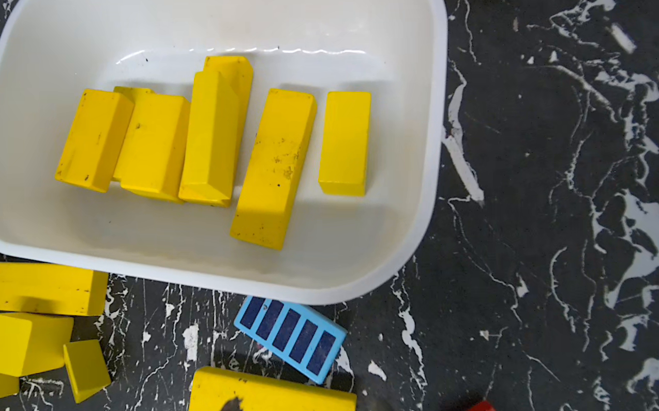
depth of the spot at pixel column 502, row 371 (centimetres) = 18.3
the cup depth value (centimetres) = Not visible
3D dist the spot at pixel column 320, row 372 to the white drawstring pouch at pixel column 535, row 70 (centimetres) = No white drawstring pouch in view
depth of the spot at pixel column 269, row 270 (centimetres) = 20.2
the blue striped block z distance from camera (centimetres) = 18.5
